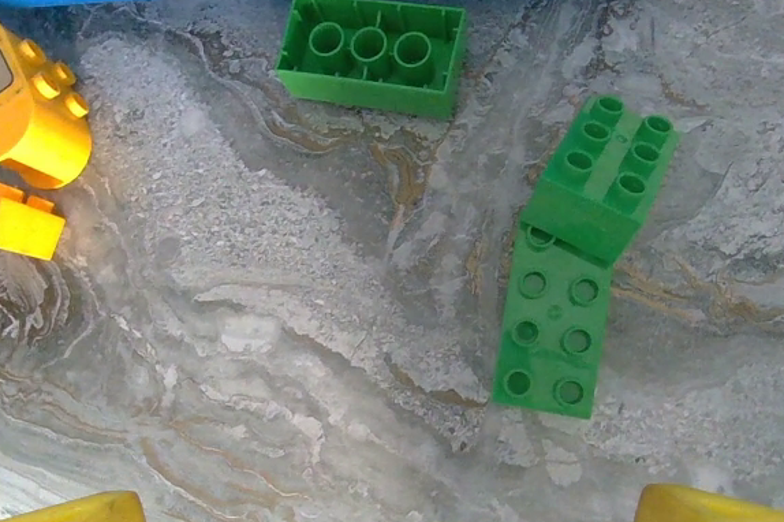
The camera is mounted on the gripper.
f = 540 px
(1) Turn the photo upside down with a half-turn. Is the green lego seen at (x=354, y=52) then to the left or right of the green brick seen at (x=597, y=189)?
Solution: right
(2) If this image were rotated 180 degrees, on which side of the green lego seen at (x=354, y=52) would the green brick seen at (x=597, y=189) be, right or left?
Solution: left
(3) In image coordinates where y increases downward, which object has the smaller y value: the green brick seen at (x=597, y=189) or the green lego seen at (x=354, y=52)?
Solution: the green lego
